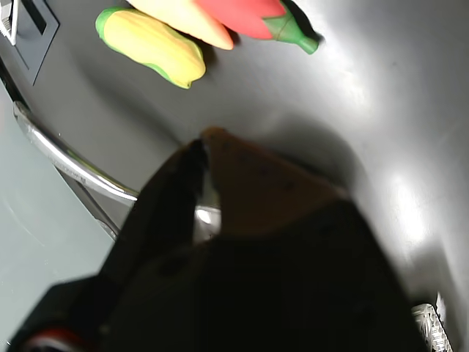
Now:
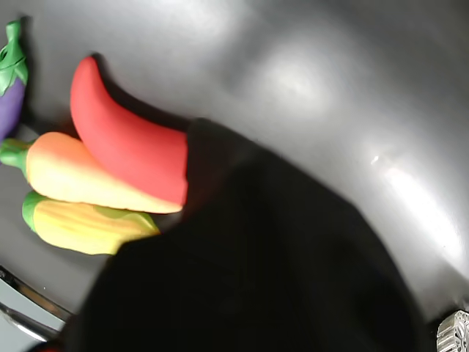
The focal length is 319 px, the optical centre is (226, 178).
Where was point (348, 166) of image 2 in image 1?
[371, 61]
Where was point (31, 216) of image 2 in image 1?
[105, 19]
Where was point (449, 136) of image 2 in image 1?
[456, 75]
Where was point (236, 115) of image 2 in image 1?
out of view
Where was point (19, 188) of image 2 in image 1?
[96, 14]
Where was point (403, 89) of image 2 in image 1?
[424, 19]
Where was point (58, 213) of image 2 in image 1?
[133, 20]
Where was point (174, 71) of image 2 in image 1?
out of view
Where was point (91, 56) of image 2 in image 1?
out of view
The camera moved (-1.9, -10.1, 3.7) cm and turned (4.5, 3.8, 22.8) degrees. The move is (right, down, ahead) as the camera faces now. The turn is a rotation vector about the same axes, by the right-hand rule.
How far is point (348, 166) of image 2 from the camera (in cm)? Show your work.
Match in image 1: (371, 61)
Lens distortion: too large to triangulate
Depth by eye ≈ 19.1 cm
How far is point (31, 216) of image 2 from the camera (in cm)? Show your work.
Match in image 1: (105, 19)
Lens distortion: too large to triangulate
Depth by eye ≈ 20.8 cm
